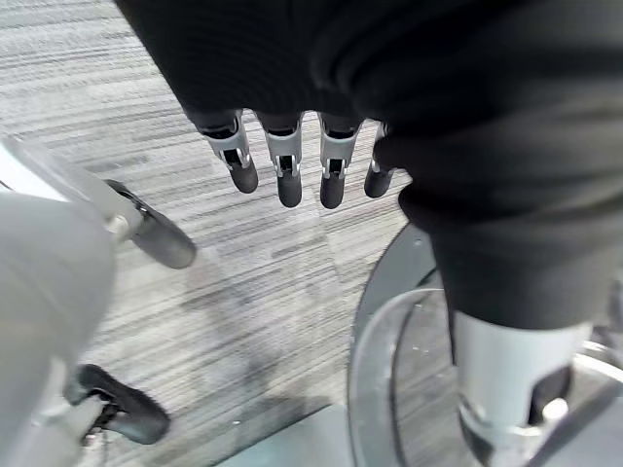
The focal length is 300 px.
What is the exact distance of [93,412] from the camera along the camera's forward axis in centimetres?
43.7

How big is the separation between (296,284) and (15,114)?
1.602 feet

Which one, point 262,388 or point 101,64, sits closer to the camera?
point 101,64

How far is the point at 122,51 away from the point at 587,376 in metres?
0.657

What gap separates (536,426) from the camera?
71mm

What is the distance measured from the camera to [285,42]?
0.199ft

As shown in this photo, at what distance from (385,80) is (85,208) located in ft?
0.962

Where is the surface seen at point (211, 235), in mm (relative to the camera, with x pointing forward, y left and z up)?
(525, 185, 24)

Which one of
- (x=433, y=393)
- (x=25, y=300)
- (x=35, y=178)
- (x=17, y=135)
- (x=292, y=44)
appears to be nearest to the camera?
(x=292, y=44)

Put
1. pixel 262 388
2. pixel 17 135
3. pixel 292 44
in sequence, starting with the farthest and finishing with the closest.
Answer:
pixel 262 388
pixel 17 135
pixel 292 44

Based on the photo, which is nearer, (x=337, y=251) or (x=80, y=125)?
(x=80, y=125)

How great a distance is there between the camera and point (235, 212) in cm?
53.7

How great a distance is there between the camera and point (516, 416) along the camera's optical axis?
7.0 cm

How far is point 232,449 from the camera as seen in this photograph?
1.805ft

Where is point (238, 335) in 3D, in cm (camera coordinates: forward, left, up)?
(55.5, 14.7, -15.6)

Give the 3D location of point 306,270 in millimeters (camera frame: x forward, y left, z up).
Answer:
(597, 25, -42)

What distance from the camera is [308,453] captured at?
500mm

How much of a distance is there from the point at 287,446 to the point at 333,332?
8.46 inches

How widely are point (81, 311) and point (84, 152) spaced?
1.295 ft

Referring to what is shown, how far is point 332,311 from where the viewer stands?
24.72 inches

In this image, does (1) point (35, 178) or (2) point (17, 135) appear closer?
(1) point (35, 178)

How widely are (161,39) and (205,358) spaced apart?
552mm

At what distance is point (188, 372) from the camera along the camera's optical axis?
20.77 inches
